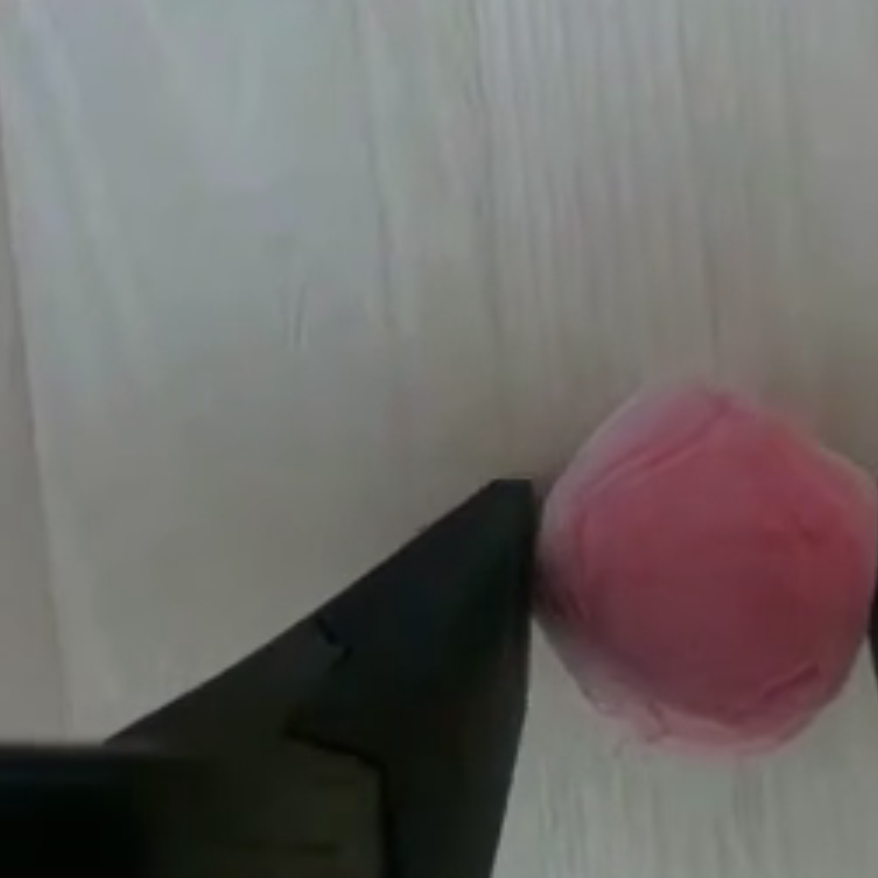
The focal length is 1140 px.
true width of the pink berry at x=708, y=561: 0.028 m
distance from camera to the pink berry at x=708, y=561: 0.090 m
